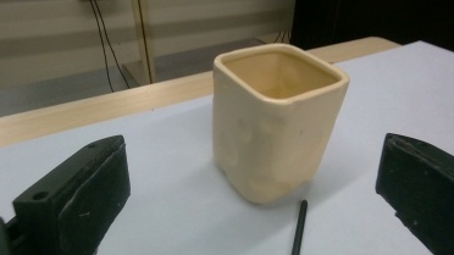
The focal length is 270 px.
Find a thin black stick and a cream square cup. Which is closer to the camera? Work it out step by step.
Thin black stick: pixel (297, 245), depth ≈ 20.0 cm
Cream square cup: pixel (280, 89), depth ≈ 25.4 cm
Compare the depths: 20.0 < 25.4
Closer to the camera: thin black stick
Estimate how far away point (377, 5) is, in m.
1.16
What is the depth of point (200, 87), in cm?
42.2
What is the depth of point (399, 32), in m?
1.10
